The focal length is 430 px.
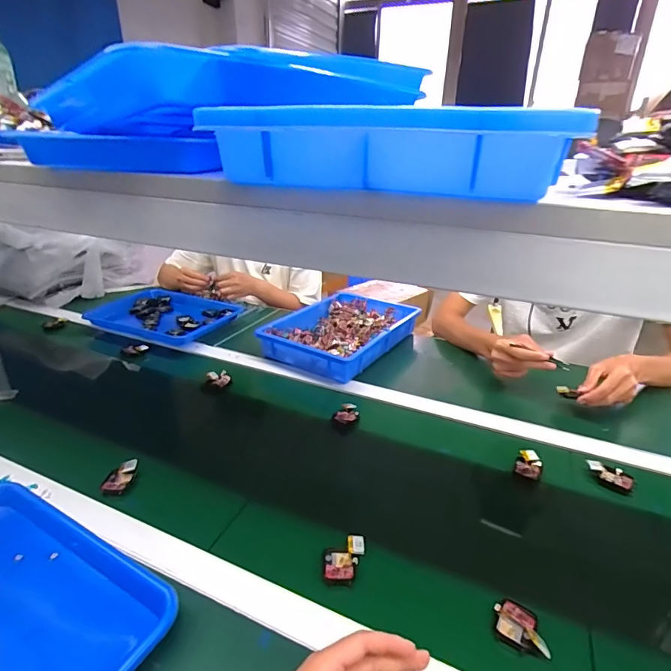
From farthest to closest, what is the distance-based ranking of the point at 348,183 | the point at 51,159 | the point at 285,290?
the point at 285,290 → the point at 51,159 → the point at 348,183

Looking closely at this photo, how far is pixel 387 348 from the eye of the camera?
94.3cm

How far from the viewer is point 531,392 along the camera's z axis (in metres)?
0.89

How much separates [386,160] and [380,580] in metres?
0.43

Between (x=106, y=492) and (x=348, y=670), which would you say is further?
(x=106, y=492)

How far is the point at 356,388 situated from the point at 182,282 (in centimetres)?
58.9

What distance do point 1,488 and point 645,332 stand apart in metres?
1.25

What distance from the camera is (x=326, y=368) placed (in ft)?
2.71

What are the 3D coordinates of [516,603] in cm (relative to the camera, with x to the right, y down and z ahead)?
(19.0, 28.0, 44.6)

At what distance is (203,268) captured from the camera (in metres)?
1.31

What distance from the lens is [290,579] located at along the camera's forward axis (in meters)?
0.48

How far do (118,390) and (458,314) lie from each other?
107.0cm

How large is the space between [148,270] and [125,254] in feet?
0.43

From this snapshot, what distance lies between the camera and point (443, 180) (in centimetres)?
23.3

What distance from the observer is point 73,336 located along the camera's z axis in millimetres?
1099

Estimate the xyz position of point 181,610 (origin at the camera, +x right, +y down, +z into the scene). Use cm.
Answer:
(-14.9, 26.5, 41.1)

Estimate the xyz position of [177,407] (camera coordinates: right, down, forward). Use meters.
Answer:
(-0.601, 0.273, 1.622)

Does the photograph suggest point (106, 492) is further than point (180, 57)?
Yes

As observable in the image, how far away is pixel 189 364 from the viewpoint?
1.00 meters

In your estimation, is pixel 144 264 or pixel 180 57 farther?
pixel 144 264

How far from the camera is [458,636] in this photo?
1.394 feet

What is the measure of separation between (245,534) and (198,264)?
3.161ft

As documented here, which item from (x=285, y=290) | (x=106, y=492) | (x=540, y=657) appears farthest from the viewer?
(x=285, y=290)
